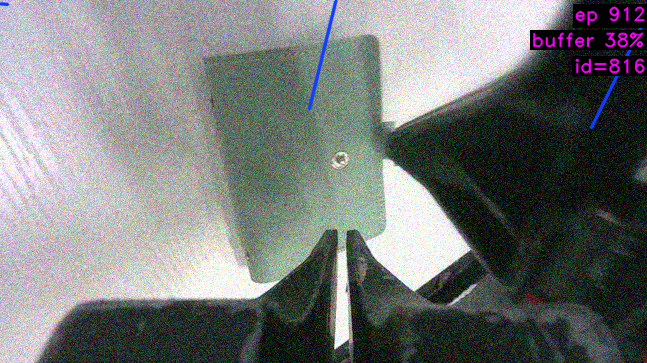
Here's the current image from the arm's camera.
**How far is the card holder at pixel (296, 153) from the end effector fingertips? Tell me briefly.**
Around 42 millimetres, I'd say.

